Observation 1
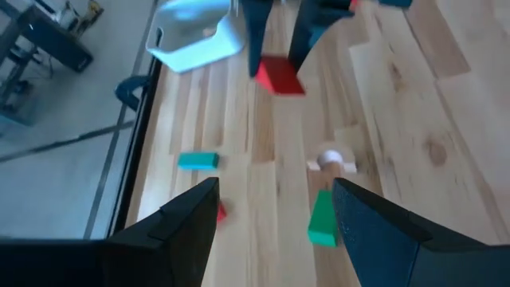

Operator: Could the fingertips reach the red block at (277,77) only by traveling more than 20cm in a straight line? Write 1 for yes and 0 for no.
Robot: 0
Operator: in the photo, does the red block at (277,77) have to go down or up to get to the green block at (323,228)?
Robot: Down.
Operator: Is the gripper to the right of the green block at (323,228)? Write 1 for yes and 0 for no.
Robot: 0
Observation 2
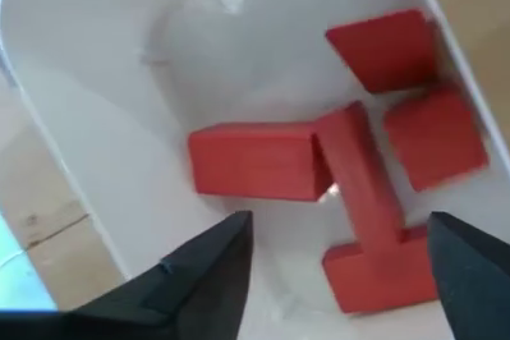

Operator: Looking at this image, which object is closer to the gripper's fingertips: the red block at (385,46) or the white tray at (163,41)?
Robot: The red block.
